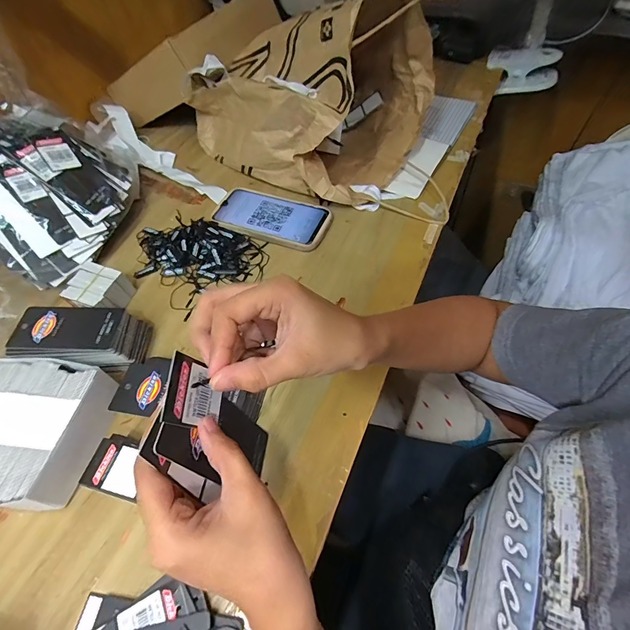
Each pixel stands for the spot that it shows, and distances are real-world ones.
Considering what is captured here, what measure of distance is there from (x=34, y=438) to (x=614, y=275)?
0.82m

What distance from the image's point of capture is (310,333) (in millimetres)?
205

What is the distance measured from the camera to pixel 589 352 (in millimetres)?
252

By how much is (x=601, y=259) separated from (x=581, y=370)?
1.549 feet

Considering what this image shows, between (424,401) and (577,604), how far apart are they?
407 millimetres

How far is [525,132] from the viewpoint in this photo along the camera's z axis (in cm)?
88.7

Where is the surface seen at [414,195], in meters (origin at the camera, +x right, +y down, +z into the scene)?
(0.141, -0.170, 0.501)

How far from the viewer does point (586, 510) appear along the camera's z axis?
0.20 m

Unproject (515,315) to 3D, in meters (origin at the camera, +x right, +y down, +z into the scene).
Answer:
(0.181, 0.001, 0.320)

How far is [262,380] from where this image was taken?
0.19 m

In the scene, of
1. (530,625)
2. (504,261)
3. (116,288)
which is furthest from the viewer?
(504,261)

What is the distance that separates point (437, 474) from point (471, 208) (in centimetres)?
102.3

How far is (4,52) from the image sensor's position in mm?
445

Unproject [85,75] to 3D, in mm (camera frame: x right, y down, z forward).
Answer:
(-376, -392, 578)

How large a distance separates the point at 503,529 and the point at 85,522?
1.085 feet

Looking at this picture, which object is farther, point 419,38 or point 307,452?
point 419,38

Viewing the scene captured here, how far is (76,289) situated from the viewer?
39.3 centimetres

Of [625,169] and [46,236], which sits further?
[625,169]

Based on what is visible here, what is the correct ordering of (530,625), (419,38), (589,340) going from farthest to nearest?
(419,38)
(589,340)
(530,625)

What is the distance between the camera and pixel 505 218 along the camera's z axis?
4.030 feet

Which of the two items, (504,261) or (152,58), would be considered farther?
(504,261)

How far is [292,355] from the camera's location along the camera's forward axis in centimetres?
20.1

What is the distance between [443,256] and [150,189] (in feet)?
2.66
